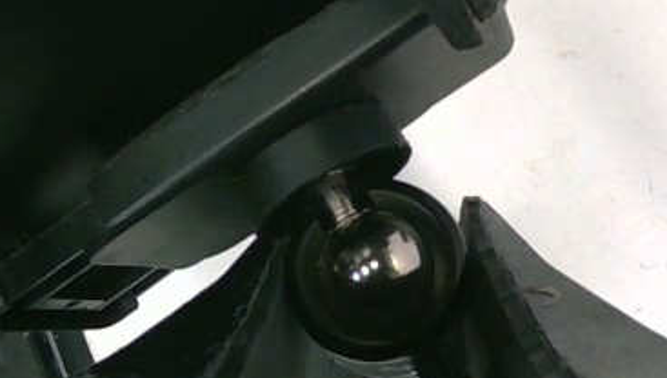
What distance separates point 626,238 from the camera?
0.310 m

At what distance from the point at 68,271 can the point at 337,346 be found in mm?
42

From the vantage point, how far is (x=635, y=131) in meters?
0.321

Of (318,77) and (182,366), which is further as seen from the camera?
(318,77)

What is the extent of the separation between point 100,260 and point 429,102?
0.184 ft

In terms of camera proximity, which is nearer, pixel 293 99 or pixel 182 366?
pixel 182 366

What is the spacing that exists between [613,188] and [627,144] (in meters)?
0.020

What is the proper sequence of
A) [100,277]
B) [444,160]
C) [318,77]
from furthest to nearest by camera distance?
[444,160]
[100,277]
[318,77]

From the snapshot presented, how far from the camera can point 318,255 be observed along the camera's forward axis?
12.0 centimetres

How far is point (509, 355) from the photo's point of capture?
9.7cm

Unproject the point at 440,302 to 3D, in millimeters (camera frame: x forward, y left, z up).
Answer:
(117, -16, -17)

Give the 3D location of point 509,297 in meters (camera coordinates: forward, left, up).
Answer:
(0.100, -0.023, -0.014)

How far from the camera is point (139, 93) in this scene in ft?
0.364

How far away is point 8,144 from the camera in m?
0.107

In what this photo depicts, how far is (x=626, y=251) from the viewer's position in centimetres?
30.9

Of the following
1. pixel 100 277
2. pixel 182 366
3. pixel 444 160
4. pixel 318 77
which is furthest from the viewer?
pixel 444 160

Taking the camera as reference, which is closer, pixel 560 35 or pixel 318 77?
pixel 318 77

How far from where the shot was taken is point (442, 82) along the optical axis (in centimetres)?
12.2

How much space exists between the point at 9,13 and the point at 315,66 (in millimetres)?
39

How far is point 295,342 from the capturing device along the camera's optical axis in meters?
0.129

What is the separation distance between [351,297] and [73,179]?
0.045 metres

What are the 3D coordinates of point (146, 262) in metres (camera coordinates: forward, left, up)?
(0.131, 0.030, -0.012)
